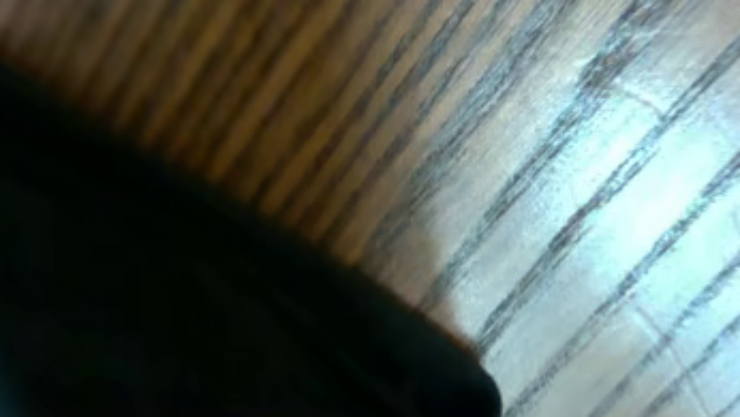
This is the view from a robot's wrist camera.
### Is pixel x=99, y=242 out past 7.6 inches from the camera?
no

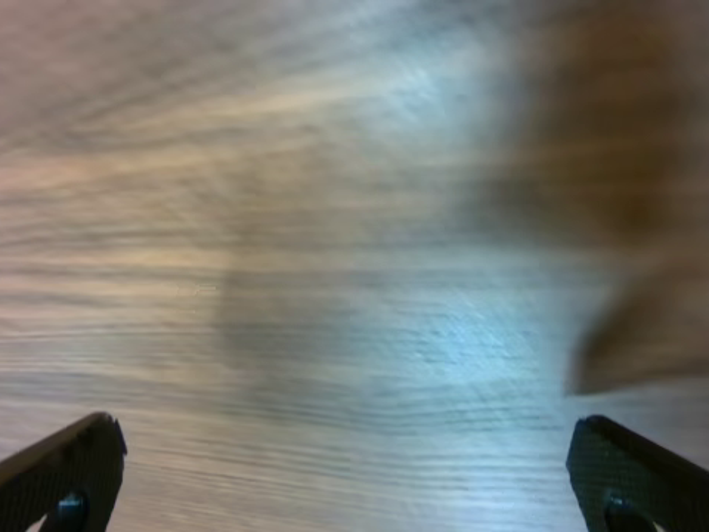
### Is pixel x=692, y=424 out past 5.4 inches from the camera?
no

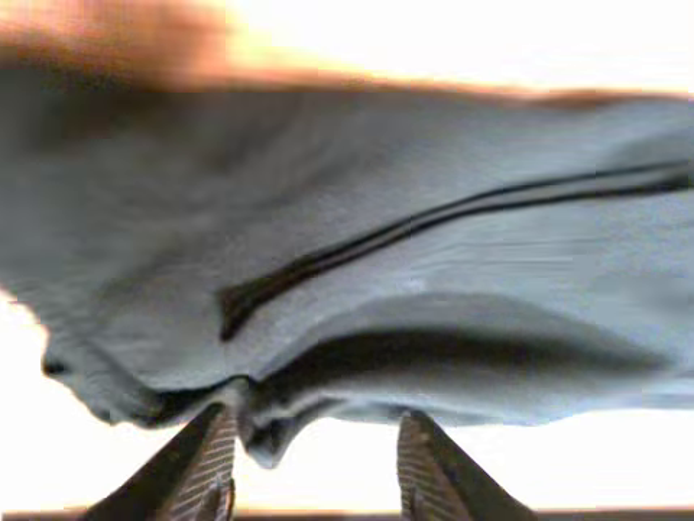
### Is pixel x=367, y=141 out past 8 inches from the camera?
no

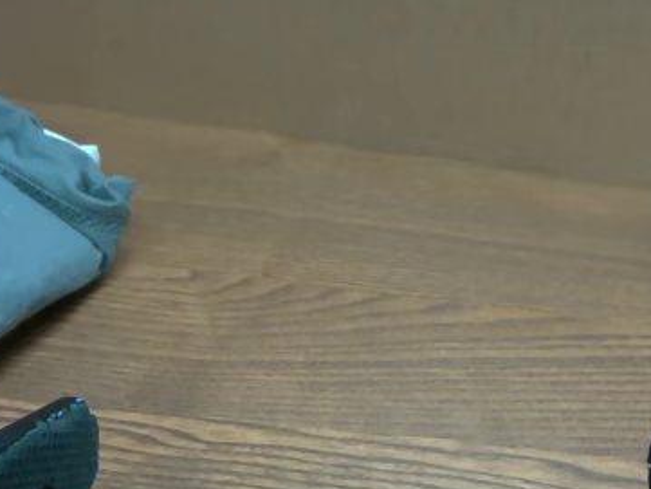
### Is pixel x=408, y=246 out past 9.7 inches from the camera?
yes

